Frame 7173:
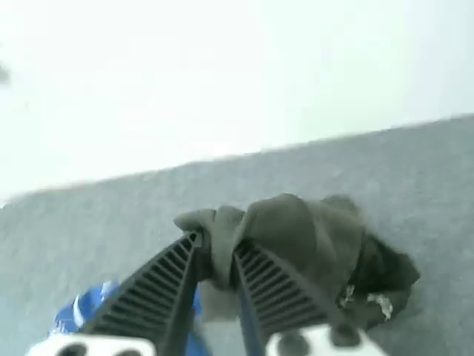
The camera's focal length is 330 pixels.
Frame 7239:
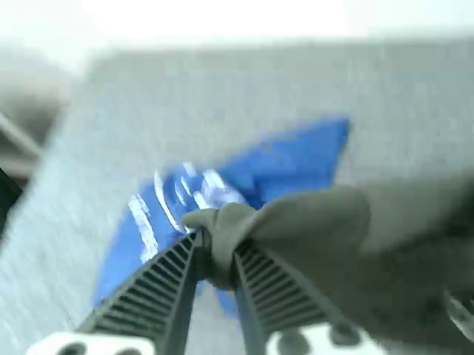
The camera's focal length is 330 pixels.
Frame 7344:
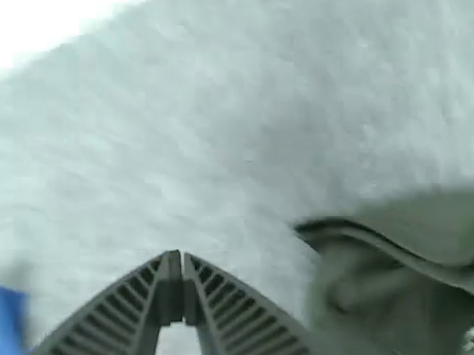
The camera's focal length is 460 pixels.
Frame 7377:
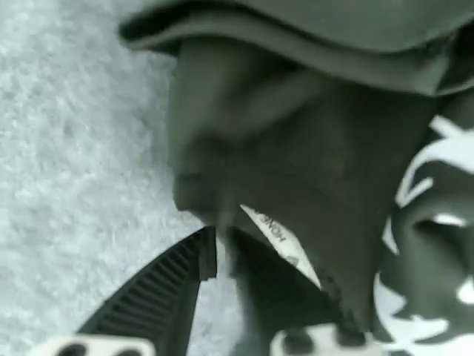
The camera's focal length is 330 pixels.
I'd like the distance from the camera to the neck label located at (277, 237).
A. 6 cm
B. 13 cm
B
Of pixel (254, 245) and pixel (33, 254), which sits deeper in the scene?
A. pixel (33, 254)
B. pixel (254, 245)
A
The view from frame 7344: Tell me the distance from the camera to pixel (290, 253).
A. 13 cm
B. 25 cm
B
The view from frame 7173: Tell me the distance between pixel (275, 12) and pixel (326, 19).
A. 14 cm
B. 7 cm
B
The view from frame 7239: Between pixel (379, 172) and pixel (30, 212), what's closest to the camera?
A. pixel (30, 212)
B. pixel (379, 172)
B
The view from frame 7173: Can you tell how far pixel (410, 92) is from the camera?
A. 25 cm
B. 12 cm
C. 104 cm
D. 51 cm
D
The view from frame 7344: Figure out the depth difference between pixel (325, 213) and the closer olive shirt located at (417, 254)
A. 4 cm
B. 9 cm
A
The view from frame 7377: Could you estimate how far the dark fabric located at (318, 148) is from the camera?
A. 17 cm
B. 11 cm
B
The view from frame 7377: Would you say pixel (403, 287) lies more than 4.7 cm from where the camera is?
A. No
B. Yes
B
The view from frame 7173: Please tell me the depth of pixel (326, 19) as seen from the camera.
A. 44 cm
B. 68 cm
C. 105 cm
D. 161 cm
A
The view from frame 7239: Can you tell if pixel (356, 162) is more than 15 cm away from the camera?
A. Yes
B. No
A
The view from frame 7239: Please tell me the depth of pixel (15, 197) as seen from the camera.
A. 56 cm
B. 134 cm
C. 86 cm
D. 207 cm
A
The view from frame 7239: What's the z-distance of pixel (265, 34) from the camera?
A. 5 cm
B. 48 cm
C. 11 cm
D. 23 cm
B
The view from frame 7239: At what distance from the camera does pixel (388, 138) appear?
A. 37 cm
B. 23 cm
A
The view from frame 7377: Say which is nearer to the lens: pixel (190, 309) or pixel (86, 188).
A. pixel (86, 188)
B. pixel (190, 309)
B
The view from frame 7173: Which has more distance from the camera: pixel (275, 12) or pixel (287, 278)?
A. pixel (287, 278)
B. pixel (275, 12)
B
